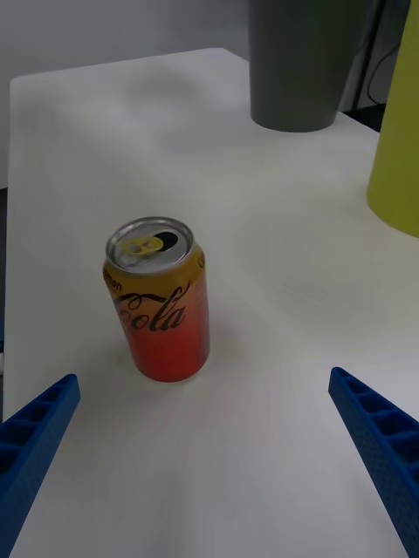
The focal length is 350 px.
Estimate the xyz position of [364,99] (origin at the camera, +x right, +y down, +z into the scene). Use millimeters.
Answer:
(993, -1144, 2126)

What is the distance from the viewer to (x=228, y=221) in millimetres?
427

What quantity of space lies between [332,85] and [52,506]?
64.4cm

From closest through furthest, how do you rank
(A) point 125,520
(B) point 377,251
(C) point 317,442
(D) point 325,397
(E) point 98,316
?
(A) point 125,520 < (C) point 317,442 < (D) point 325,397 < (E) point 98,316 < (B) point 377,251

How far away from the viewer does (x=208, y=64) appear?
0.91m

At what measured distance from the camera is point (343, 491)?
21.9 centimetres

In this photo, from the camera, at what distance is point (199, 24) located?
65.02 inches

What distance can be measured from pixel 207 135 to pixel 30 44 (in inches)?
53.70

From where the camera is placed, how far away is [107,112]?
0.69 m

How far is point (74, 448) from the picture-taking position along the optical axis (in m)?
0.24

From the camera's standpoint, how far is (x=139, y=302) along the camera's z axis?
200 mm

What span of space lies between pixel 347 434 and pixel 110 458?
0.17m

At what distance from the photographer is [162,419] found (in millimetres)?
254

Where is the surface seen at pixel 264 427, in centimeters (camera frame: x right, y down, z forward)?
(4.2, 10.6, 24.9)

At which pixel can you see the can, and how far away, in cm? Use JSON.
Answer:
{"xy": [159, 301], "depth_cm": 19.9}

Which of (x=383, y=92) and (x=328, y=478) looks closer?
(x=328, y=478)

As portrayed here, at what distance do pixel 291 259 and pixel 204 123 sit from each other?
0.39 metres

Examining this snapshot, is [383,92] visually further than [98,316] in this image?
Yes
